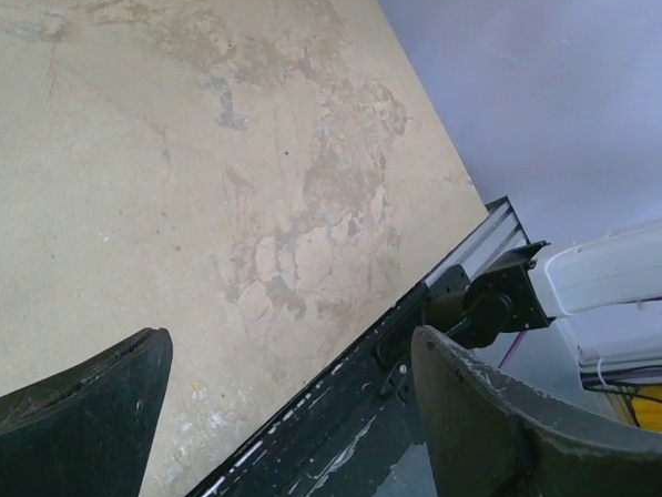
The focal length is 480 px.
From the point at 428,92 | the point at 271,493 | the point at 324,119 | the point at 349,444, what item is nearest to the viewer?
the point at 271,493

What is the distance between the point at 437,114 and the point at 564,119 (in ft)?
0.60

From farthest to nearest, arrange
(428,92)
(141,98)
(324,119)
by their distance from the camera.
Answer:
(428,92), (324,119), (141,98)

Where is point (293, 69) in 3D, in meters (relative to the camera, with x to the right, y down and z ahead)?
(-0.042, -0.198, 0.531)

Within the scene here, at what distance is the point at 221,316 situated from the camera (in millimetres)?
390

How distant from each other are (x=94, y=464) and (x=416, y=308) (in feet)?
1.54

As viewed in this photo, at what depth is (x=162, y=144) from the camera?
40.0 cm

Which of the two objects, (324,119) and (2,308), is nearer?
(2,308)

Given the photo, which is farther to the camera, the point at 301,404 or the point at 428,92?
the point at 428,92

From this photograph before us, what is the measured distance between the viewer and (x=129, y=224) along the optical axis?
0.36 meters

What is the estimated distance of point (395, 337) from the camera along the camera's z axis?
0.50 meters

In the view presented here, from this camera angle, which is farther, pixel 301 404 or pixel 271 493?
pixel 301 404

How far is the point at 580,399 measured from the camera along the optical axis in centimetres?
71.9

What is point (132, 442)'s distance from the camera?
112 millimetres

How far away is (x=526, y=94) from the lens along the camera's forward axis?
67.3 cm

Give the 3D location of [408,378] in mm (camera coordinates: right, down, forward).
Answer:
(80, 135, 494)

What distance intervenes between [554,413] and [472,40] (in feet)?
2.30

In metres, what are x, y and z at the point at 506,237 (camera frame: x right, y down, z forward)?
(0.261, -0.015, 0.724)

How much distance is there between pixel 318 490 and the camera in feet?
1.29

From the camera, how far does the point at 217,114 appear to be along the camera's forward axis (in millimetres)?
446

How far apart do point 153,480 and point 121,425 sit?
0.845ft

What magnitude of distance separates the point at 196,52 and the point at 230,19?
0.07 m

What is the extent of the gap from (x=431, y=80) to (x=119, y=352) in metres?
0.72
